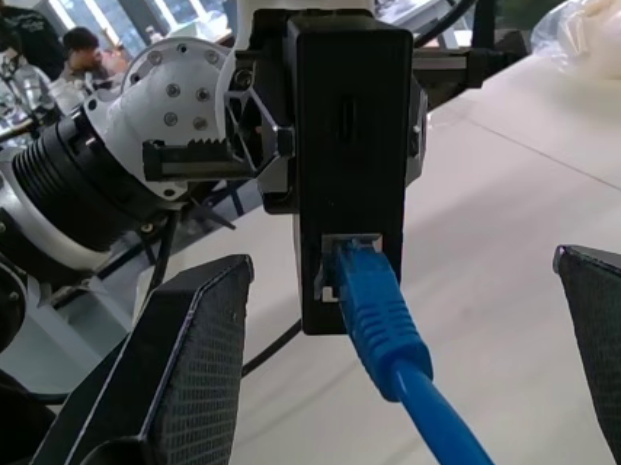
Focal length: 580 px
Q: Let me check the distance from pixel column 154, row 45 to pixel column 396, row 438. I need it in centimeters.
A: 22.0 cm.
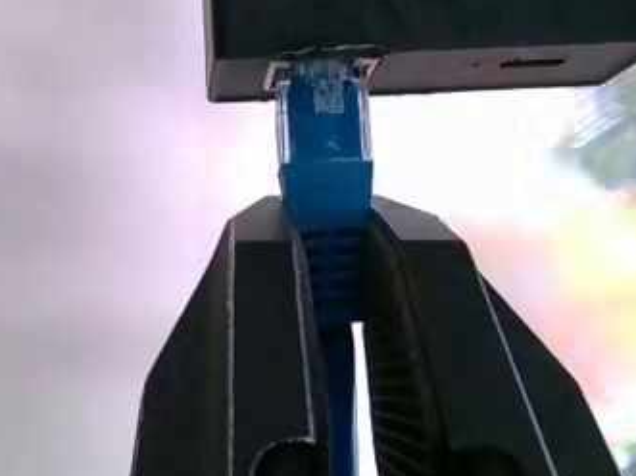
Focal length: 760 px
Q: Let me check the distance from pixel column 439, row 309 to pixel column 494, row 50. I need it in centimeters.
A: 3.4 cm.
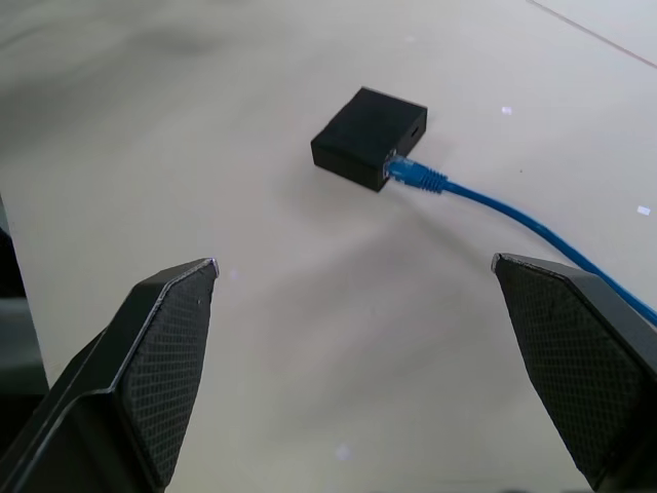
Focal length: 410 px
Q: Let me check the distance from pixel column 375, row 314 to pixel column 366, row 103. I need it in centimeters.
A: 12.5 cm.
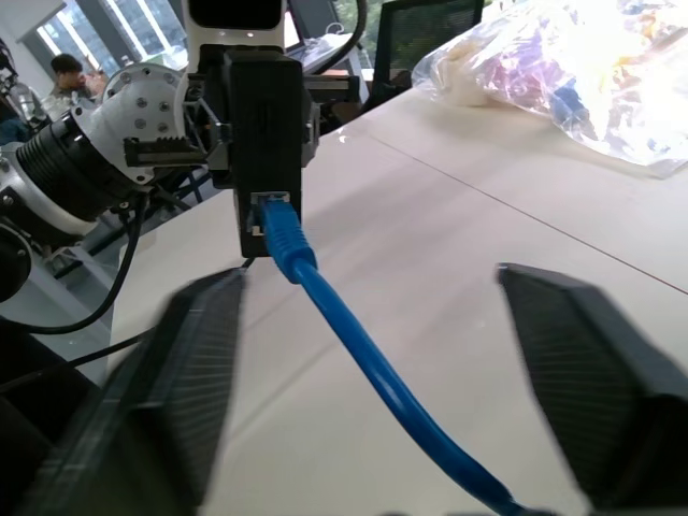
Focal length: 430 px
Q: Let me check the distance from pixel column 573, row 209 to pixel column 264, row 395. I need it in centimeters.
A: 28.0 cm.
